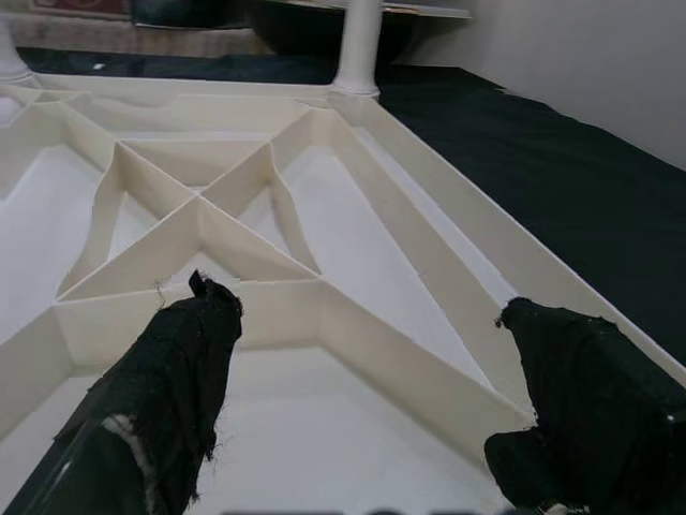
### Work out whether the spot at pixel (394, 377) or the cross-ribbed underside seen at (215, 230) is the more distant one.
The cross-ribbed underside seen at (215, 230).

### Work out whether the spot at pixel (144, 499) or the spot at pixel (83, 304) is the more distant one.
The spot at pixel (83, 304).

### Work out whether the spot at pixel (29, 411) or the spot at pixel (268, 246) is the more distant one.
The spot at pixel (268, 246).

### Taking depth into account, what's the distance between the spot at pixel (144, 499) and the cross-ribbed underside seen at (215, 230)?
19.1 centimeters.

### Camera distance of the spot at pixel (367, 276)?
25.3 centimeters.

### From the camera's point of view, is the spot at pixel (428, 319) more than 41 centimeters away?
No.

